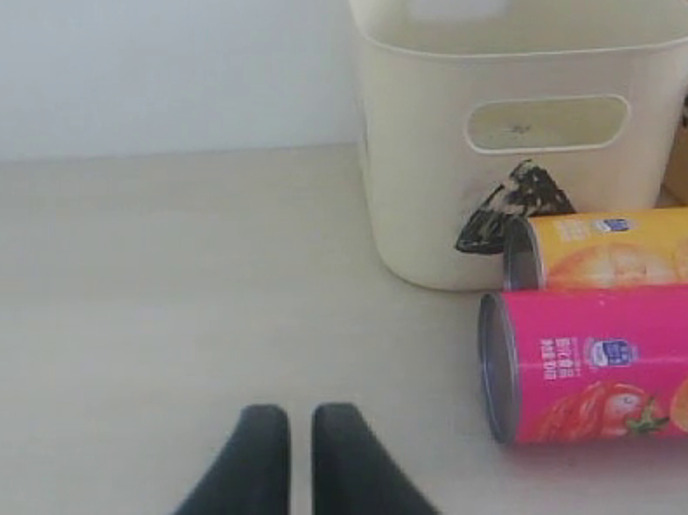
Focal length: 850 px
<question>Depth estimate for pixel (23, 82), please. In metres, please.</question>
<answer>0.638 m.</answer>
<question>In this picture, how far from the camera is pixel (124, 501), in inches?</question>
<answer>14.2 in.</answer>
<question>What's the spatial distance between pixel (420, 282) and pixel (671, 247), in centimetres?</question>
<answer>14.0 cm.</answer>
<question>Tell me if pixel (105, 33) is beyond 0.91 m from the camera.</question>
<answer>No.</answer>
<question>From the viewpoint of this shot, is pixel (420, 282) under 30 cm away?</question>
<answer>No.</answer>
